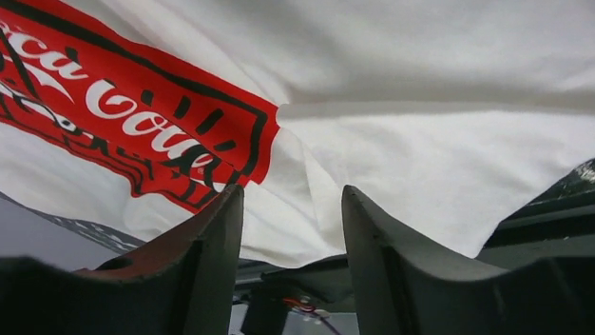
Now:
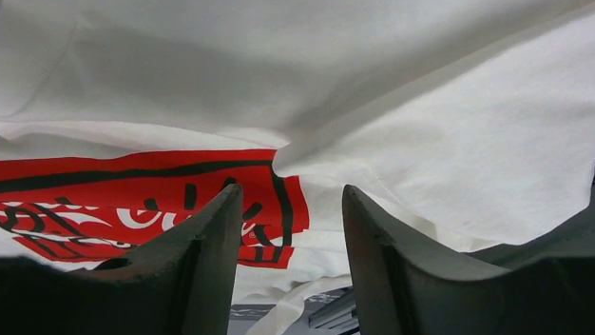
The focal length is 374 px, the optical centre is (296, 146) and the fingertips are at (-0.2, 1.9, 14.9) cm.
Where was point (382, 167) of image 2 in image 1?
[355, 157]
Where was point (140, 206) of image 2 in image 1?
[136, 93]
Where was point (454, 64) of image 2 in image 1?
[450, 103]
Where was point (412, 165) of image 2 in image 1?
[377, 165]
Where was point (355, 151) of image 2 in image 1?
[343, 135]
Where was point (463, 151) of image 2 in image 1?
[416, 174]
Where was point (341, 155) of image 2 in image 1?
[329, 133]
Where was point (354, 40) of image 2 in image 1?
[392, 47]
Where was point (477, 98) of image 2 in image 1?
[449, 137]
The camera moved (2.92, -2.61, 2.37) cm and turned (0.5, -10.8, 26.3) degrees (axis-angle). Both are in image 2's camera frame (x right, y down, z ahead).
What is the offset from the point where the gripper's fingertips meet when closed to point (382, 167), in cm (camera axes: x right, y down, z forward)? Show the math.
In image 1: (355, 157)
Lens distortion: small
Without the rotation = (355, 157) rotated by (-0.5, 10.8, -26.3) degrees = (427, 116)
Disparity in y = 116 - 167 = -51 px
Pixels from centre = 116 - 146 = -30 px
Depth = (focal length · move down - pixels from centre · move ahead) / disparity = (374 · (-2.61) - (-30) · 2.37) / (-51) = (-976.14 - (-71.1)) / (-51) = -905.04 / (-51) = 17.7 cm
Right of the camera = (x - centre x) · depth / focal length = (382 - 296) · 17.7 / 374 = 4.1 cm
Down from the camera = (y - centre y) · depth / focal length = (167 - 146) · 17.7 / 374 = 1.0 cm
From the fingertips = (right, down, depth) - fingertips = (4.1, 1.0, 17.7) - (-0.2, 1.9, 14.9) = (4.3, -0.9, 2.8) cm
Between the fingers? no
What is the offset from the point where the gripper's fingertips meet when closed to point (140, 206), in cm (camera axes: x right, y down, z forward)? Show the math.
In image 1: (136, 93)
Lens distortion: small
Without the rotation = (136, 93) rotated by (-0.5, 10.8, -26.3) degrees = (206, 156)
Disparity in x = 206 - 140 = 66 px
Pixels from centre = 206 - 296 = -90 px
Depth = (focal length · move right - pixels from centre · move ahead) / disparity = (374 · 2.92 - (-90) · 2.37) / 66 = (1092.08 - (-213.3)) / 66 = 1305.38 / 66 = 19.8 cm
Right of the camera = (x - centre x) · depth / focal length = (140 - 296) · 19.8 / 374 = -8.3 cm
Down from the camera = (y - centre y) · depth / focal length = (206 - 146) · 19.8 / 374 = 3.2 cm
From the fingertips = (right, down, depth) - fingertips = (-8.3, 3.2, 19.8) - (-0.2, 1.9, 14.9) = (-8.1, 1.3, 4.9) cm
Between the fingers? no
